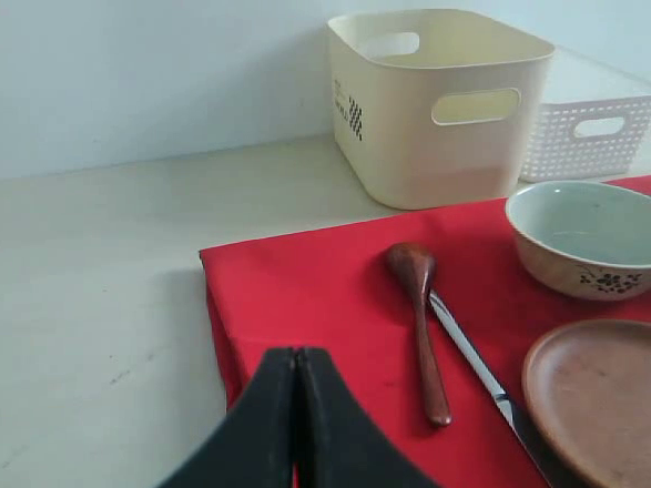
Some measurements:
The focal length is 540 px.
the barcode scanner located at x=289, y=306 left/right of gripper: Not visible
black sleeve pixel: Not in frame
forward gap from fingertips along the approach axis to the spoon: 22.5 cm
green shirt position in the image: Not found
